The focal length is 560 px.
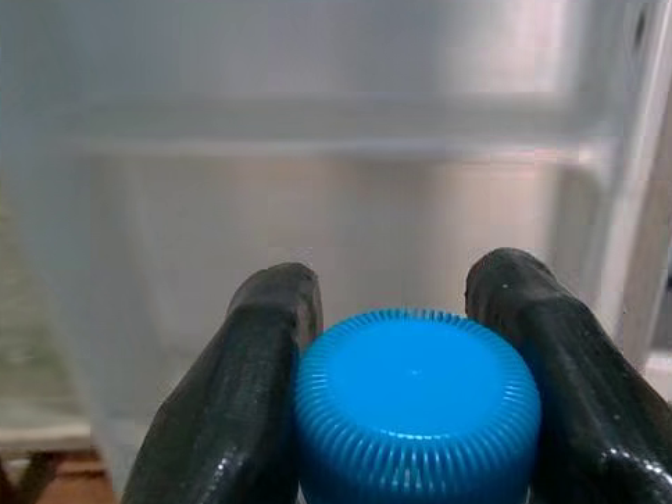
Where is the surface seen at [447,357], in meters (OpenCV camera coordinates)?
(0.014, 0.013, 0.070)

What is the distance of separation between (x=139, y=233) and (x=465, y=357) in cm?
34.1

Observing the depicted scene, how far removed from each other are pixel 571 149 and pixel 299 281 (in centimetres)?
23.1

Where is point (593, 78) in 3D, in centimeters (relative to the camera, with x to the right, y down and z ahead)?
(12.7, -8.6, 27.1)

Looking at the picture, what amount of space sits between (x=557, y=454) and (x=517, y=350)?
0.053ft

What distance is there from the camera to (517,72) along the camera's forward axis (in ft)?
0.93

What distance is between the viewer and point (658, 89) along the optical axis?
224 mm

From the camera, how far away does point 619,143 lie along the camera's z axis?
0.25 m

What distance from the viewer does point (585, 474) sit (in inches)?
2.26

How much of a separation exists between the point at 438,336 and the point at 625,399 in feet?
0.07

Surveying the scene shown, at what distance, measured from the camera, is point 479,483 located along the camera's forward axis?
0.06 meters

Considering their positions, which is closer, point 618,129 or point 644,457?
point 644,457

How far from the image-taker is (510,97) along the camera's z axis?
0.29 metres

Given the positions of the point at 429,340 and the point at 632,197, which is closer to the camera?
the point at 429,340

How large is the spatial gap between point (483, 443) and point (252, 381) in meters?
0.03

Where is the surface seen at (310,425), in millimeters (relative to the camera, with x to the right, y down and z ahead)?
(-3, 20, 65)

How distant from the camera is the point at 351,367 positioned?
7.0cm

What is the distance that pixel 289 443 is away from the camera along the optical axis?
64mm

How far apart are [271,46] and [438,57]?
3.43 inches

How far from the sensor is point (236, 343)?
70 millimetres
